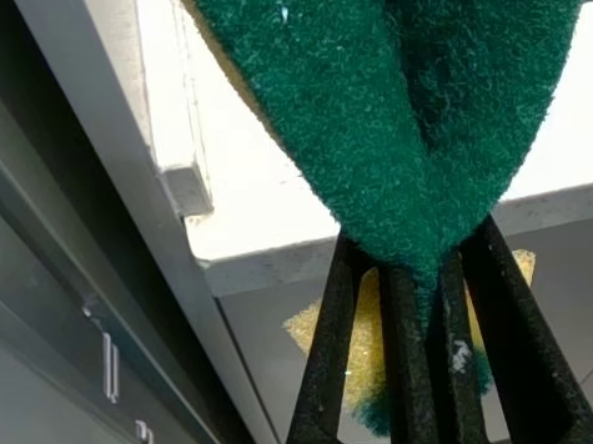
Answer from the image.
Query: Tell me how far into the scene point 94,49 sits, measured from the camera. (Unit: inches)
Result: 9.8 inches
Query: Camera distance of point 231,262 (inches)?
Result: 13.8 inches
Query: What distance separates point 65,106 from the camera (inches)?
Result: 11.9 inches
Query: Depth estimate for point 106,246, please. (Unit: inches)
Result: 14.0 inches
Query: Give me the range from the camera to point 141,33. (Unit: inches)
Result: 12.7 inches
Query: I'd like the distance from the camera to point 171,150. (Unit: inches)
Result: 12.3 inches
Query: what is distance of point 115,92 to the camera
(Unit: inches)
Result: 10.6 inches
